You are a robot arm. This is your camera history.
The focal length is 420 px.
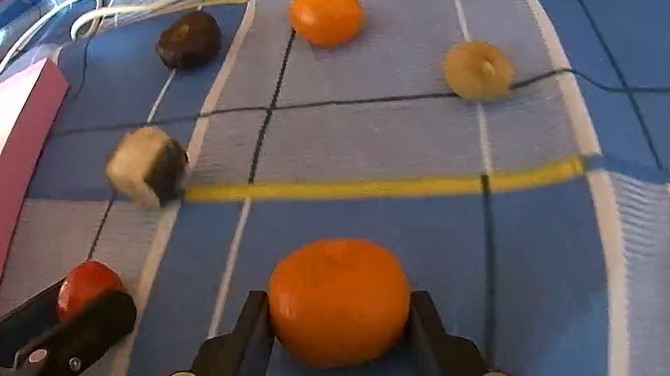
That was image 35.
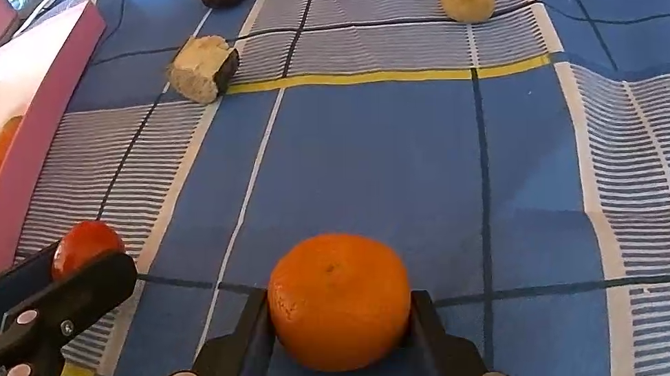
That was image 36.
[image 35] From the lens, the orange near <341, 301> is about 10.0 centimetres away.
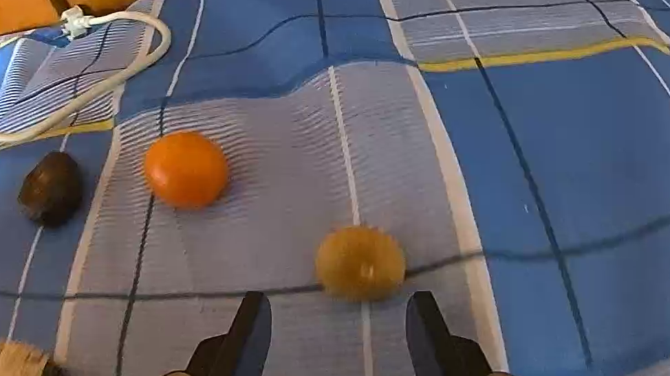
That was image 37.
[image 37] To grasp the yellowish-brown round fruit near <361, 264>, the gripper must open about 2.9 centimetres.
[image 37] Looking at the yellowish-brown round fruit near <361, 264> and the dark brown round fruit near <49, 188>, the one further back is the dark brown round fruit.
